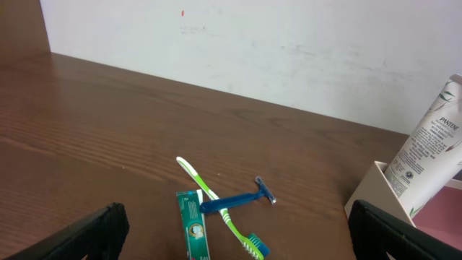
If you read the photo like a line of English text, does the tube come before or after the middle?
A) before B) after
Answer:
B
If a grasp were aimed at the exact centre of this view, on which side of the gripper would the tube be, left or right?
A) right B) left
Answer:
A
